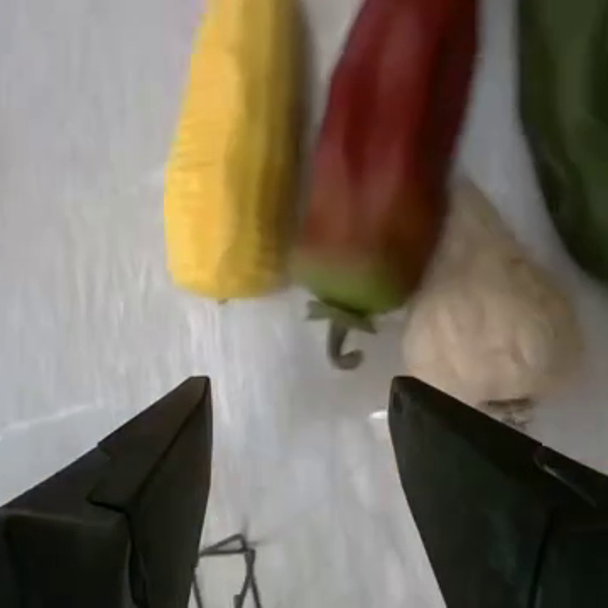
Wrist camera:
Give the pixel coordinates of the red pepper. x=390, y=152
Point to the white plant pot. There isn't a white plant pot in this view.
Shift needed to aim at the pale bulb located at x=490, y=321, excluding any forward motion? Round it. The offset is 6cm right and 0cm up.
